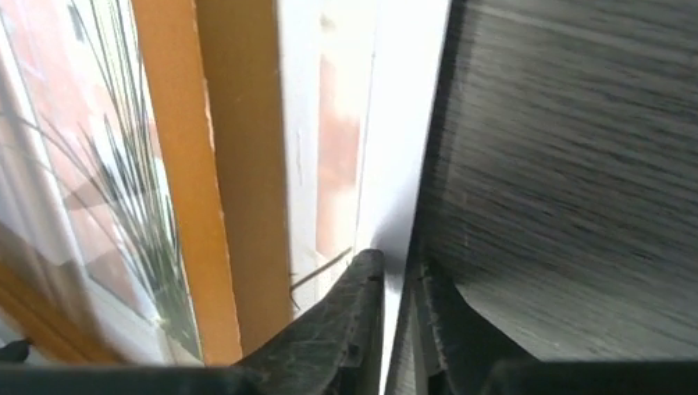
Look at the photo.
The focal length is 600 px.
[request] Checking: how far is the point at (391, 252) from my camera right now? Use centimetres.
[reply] 14.4 centimetres
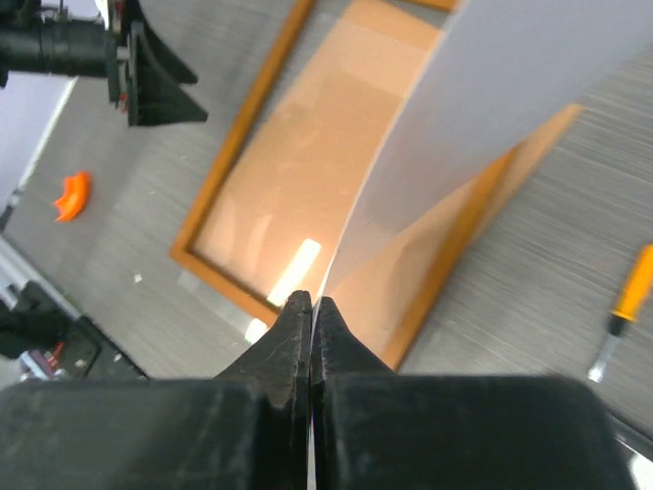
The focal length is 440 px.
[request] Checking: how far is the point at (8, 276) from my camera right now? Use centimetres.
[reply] 75.9 centimetres
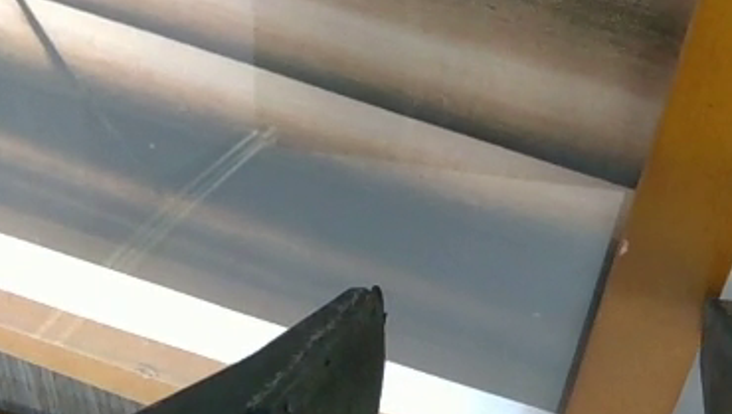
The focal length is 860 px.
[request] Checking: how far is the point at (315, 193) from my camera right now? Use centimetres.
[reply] 18.7 centimetres
